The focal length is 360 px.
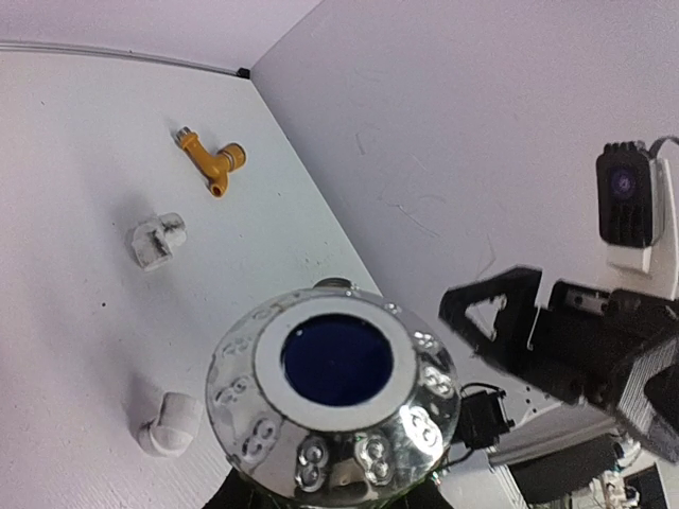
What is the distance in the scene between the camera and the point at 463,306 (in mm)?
168

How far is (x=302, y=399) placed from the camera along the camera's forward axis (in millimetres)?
64

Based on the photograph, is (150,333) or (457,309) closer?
(457,309)

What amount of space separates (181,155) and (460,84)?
1.551ft

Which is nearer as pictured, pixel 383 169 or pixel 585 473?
pixel 383 169

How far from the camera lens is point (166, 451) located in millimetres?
234

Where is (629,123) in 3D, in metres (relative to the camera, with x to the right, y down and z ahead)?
(0.501, -0.209, 0.436)

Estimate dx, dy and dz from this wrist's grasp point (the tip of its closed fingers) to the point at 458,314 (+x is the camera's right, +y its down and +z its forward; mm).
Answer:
(63, -19, 75)

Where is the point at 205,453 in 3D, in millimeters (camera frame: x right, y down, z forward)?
(-116, 189, 283)

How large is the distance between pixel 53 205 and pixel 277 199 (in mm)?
346

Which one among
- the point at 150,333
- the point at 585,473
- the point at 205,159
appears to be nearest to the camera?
the point at 150,333

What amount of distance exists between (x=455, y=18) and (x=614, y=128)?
33.9 cm

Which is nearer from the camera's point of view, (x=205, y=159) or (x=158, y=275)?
(x=158, y=275)

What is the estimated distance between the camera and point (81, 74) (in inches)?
14.24

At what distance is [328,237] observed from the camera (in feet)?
2.084

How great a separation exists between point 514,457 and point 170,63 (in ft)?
3.481

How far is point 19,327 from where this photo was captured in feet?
0.688

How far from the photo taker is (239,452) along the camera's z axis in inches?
2.46

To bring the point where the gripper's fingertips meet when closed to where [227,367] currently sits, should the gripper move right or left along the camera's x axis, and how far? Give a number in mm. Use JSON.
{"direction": "left", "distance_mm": 23}

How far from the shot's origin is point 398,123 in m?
0.631

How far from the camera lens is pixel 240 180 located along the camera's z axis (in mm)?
523

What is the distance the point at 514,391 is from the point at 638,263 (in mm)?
384

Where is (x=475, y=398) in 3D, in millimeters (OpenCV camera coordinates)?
(211, 219, 467)

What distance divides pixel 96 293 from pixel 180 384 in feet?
0.381

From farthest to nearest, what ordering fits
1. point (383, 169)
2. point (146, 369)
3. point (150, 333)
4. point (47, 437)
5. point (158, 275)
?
1. point (383, 169)
2. point (158, 275)
3. point (150, 333)
4. point (146, 369)
5. point (47, 437)

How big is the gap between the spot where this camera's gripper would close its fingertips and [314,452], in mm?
38

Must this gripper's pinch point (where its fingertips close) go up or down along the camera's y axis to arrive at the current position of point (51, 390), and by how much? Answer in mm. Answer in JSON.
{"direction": "down", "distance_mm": 60}
